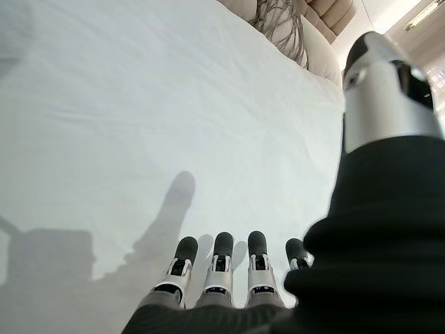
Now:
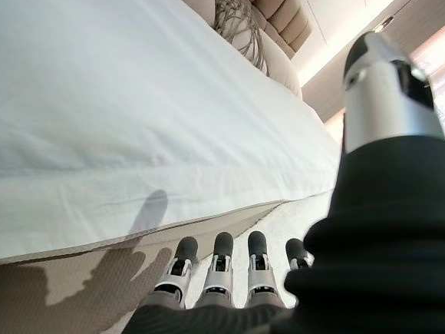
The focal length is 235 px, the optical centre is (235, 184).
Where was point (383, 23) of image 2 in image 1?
[438, 0]
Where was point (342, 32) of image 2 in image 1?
[390, 11]
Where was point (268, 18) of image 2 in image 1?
[309, 2]
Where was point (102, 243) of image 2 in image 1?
hidden
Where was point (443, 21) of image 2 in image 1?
out of view
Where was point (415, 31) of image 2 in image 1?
out of view
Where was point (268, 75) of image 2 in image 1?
[307, 65]
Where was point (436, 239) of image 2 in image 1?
on the gripper
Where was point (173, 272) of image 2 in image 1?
on the gripper
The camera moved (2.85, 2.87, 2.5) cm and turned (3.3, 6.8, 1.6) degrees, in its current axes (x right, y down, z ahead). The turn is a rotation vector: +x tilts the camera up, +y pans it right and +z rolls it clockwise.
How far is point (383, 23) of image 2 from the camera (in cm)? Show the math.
Same point in image 1: (438, 0)
Lens distortion: small
Corrected for the turn = (438, 0) rotated by (-3.3, -6.8, -1.6) degrees = (383, 30)
Disparity in y = 30 − 23 = 7 px, too small to triangulate
Depth by eye ≈ 198.6 cm
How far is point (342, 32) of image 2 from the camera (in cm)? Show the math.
Same point in image 1: (390, 11)
Lens distortion: small
Corrected for the turn = (390, 11) rotated by (-3.3, -6.8, -1.6) degrees = (344, 38)
Disparity in y = 38 − 32 = 6 px, too small to triangulate
Depth by eye ≈ 202.1 cm
